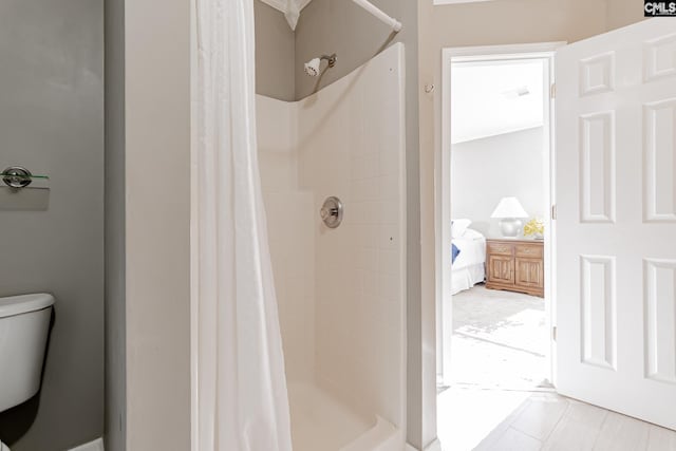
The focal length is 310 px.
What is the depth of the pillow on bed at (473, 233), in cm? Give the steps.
Endpoints: (462, 235), (484, 238)
Physical size: about 35.8 cm
Apparent size = sqrt((484 - 462)^2 + (238 - 235)^2) = 22 px
Distance from the camera = focal length * physical size / apparent size = 310 * 35.8 / 22 = 504.5 cm
